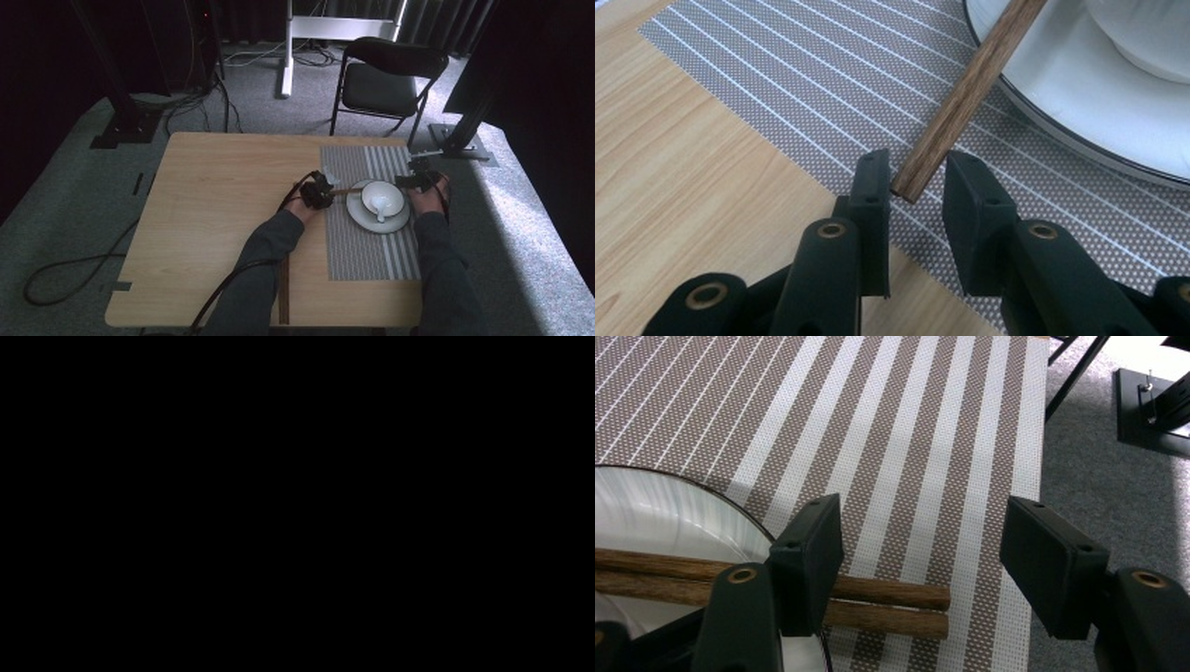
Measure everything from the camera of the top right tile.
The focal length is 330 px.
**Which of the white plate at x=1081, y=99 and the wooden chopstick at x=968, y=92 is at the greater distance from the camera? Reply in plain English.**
the white plate

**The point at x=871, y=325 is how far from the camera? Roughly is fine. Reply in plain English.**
It's about 12 centimeters away.

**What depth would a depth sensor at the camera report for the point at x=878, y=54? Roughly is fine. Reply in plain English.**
Maybe 17 centimeters.

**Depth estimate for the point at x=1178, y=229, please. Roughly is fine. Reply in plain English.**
The depth is 12 centimeters.

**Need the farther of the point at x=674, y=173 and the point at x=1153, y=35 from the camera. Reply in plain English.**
The point at x=674, y=173 sits farther back.

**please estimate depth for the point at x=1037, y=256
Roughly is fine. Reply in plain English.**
It's 6 centimeters away.

